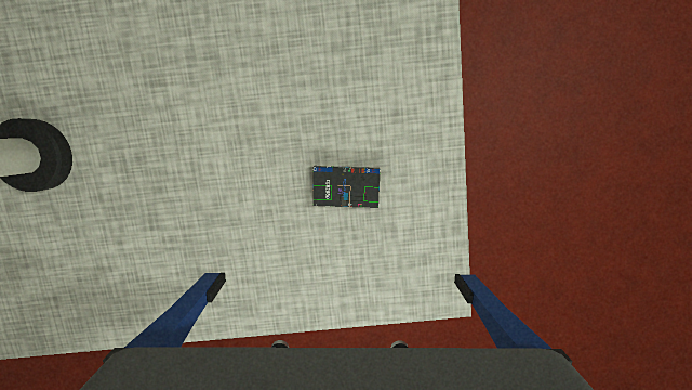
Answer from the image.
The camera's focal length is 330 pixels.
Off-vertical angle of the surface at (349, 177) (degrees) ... 90
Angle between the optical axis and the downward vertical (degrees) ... 10
